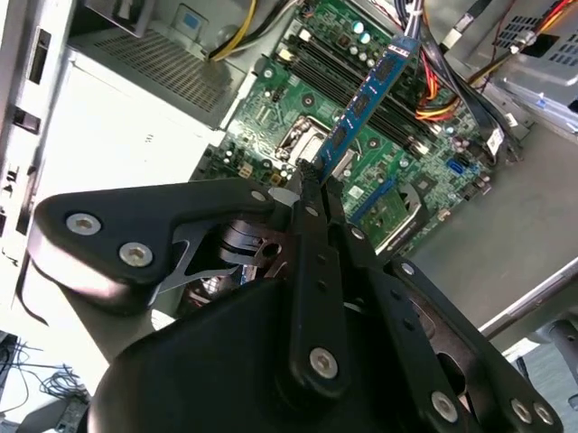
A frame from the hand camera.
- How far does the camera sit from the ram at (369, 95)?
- 5.9 in
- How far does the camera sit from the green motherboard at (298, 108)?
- 12.9 in
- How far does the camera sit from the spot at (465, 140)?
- 13.1 in
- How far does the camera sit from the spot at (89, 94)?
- 7.3 in
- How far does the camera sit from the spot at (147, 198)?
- 3.5 in
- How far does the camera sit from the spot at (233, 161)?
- 14.1 in
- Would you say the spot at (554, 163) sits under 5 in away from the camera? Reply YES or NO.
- NO
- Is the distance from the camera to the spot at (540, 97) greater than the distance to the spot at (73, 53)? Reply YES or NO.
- YES
